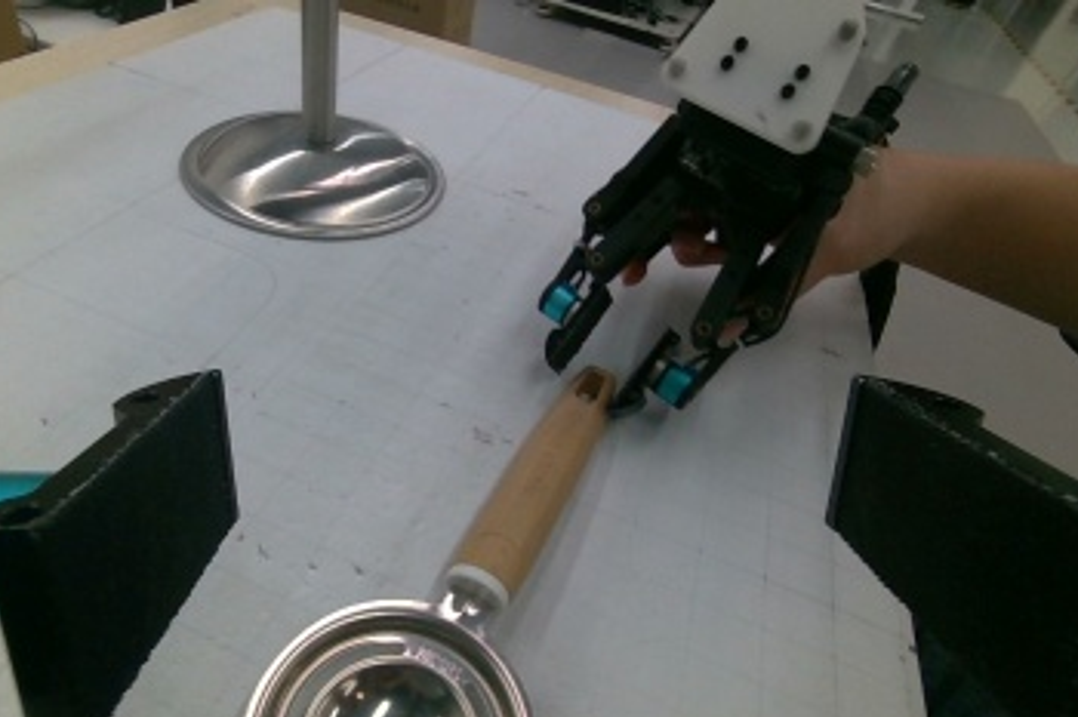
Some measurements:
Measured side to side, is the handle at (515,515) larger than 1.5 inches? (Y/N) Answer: N.
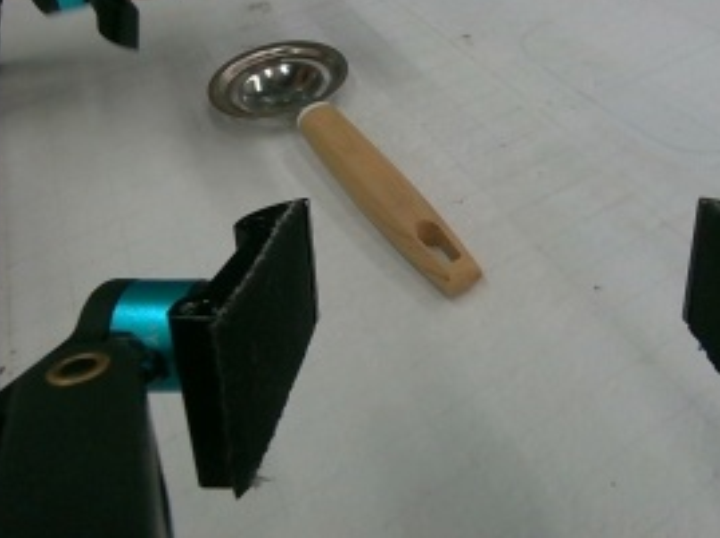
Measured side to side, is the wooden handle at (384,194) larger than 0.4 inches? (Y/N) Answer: Y.
